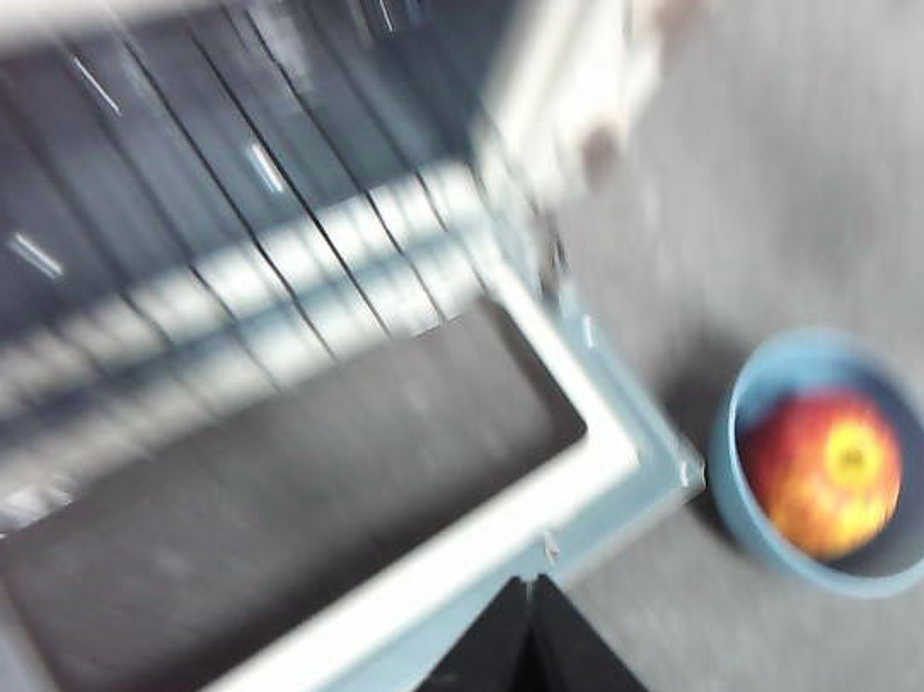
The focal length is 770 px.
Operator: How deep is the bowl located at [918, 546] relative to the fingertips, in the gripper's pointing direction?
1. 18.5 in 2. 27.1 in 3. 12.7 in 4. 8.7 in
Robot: 4
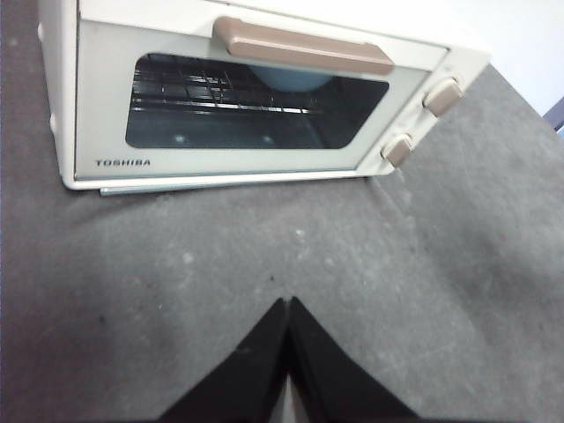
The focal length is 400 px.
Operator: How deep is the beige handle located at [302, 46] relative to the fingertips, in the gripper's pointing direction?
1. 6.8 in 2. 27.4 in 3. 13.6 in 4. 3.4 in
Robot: 1
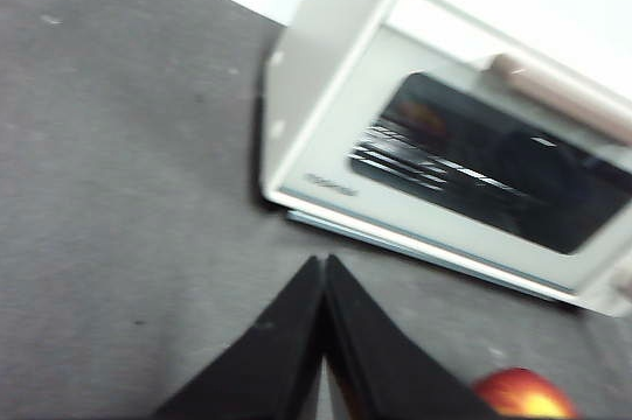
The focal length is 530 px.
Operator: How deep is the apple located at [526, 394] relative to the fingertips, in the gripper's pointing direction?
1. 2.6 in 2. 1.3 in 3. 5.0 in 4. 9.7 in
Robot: 3
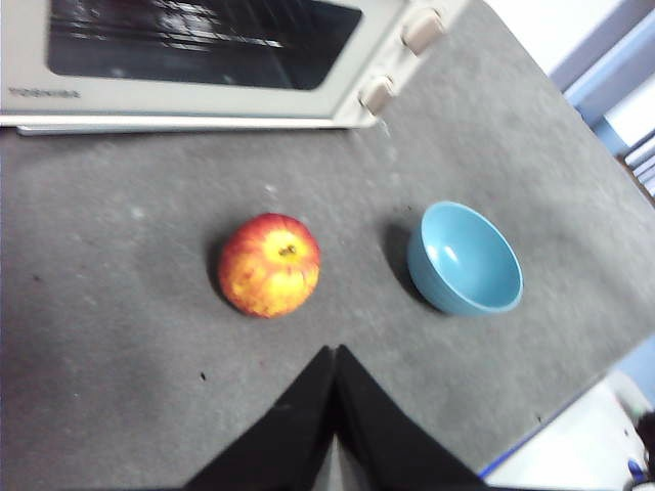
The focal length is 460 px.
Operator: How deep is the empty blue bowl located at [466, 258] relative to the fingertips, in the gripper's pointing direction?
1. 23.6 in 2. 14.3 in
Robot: 2
